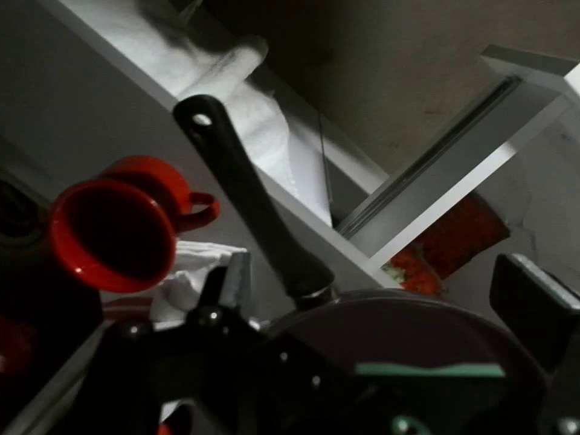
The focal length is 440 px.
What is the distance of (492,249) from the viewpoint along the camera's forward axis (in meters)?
0.582

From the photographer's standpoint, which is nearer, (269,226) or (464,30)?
(269,226)

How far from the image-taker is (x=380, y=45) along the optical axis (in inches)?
50.08

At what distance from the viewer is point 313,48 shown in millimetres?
1283

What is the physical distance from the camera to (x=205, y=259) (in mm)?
391

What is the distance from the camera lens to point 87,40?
340 millimetres

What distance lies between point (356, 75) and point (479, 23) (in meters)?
0.356

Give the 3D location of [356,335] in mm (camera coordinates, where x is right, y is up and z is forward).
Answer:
(54, -96, 361)

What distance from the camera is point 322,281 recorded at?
13.40 inches

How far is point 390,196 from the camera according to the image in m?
0.574

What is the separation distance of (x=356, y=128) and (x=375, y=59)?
0.677 ft

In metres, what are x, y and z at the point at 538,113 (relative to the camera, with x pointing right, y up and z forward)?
(0.238, 0.100, 0.428)

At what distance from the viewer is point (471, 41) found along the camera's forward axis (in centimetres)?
125.8

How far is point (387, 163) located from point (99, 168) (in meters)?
1.153

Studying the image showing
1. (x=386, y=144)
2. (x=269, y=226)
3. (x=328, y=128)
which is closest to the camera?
(x=269, y=226)

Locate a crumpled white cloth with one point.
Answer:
(202, 257)

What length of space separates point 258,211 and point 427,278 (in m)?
0.380

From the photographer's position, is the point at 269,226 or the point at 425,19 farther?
the point at 425,19
